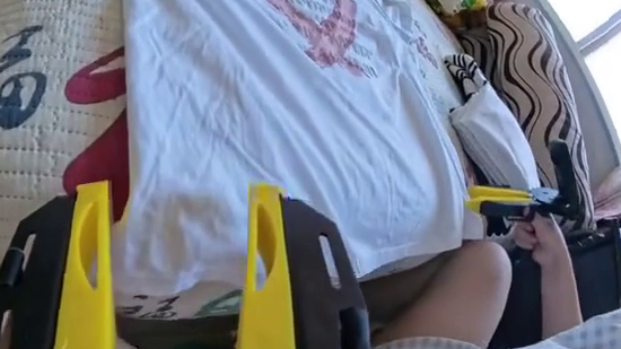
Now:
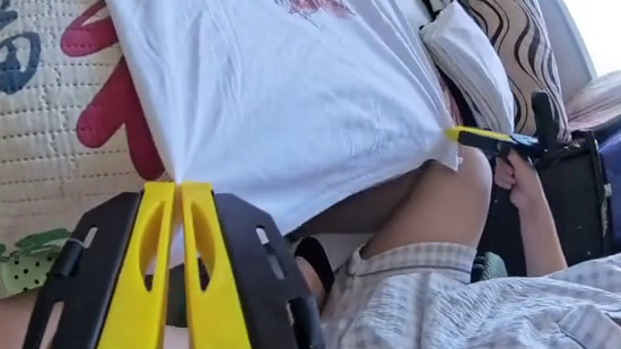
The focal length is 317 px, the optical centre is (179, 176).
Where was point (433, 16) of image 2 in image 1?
[464, 99]
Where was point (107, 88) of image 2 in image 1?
[100, 142]
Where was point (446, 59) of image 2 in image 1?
[474, 143]
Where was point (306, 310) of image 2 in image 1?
on the gripper
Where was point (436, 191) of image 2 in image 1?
[451, 287]
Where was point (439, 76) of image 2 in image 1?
[465, 160]
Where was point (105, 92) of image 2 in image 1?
[97, 145]
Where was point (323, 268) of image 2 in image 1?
out of view
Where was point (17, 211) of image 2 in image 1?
out of view
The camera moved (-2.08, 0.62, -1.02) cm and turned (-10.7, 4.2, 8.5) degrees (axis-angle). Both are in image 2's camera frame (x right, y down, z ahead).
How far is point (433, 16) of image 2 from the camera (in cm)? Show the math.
Same point in image 1: (464, 99)
Lens distortion: too large to triangulate
Depth ~ 61.7 cm
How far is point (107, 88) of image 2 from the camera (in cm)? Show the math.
Same point in image 1: (100, 142)
Lens distortion: small
Without the rotation = (100, 142) rotated by (10.7, -4.2, -8.5) degrees = (63, 94)
Shift in x = 63 - 107 = -44 px
Pixels from centre = 63 - 179 = -116 px
Depth = (focal length * move right - pixels from centre * move ahead) / shift = (317 * (-2.08) - (-116) * (-1.02)) / (-44) = (-659.36 - 118.32) / (-44) = -777.68 / (-44) = 17.7 cm
